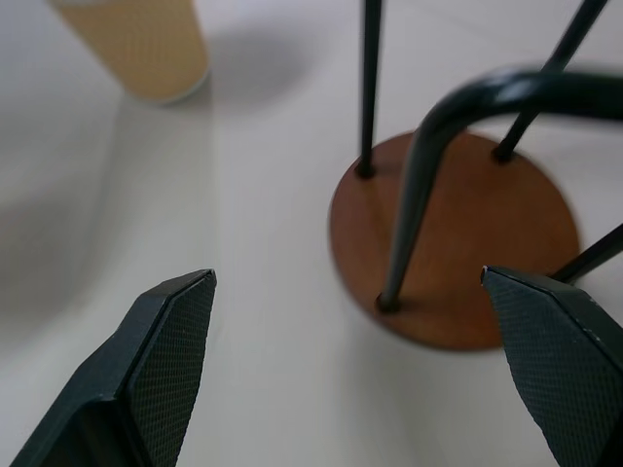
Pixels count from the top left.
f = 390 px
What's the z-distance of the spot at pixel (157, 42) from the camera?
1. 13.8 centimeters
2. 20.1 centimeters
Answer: 2.
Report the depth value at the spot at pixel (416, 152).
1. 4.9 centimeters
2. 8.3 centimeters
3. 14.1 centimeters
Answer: 2.
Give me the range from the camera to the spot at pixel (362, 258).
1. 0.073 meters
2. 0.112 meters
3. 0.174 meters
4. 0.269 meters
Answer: 3.
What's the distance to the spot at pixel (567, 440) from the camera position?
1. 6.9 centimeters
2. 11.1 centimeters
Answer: 1.
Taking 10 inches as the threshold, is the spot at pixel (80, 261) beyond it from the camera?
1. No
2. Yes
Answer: 1.
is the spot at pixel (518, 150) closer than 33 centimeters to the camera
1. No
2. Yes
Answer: 2.
